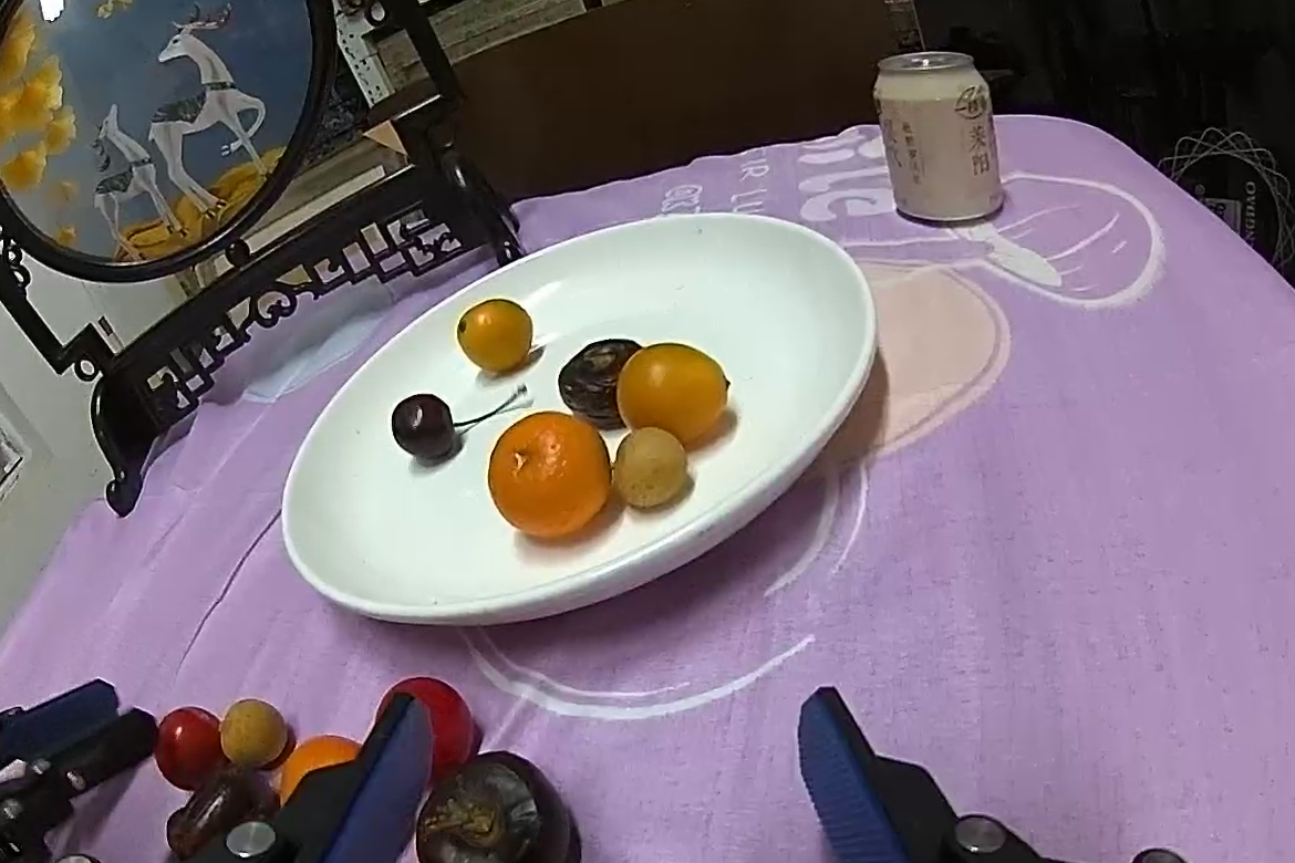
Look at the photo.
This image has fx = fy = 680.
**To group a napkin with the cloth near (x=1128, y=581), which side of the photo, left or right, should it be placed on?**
Right

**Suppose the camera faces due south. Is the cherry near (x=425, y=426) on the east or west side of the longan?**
East

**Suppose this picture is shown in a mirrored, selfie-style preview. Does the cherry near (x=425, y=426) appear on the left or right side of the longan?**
Right

